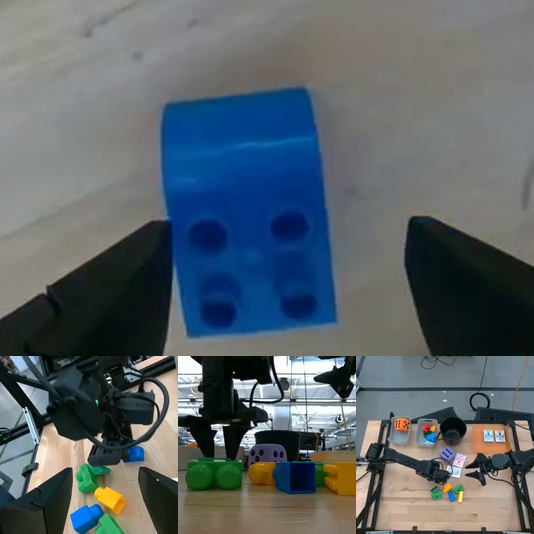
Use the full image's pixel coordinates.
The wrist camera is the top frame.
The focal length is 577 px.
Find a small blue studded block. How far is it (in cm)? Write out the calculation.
Pixel: (243, 238)
Edges: (234, 96), (259, 331)
Span in the image = √((259 - 234)² + (331 - 96)²) = 236 px
Physical span ≈ 4.7 cm
Distance from the camera = focal length · physical span / span in the image = 577 · 4.7 / 236 = 11.5 cm
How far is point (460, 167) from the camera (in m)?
0.133
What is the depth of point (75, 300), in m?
0.072
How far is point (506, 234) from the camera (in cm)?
13.6
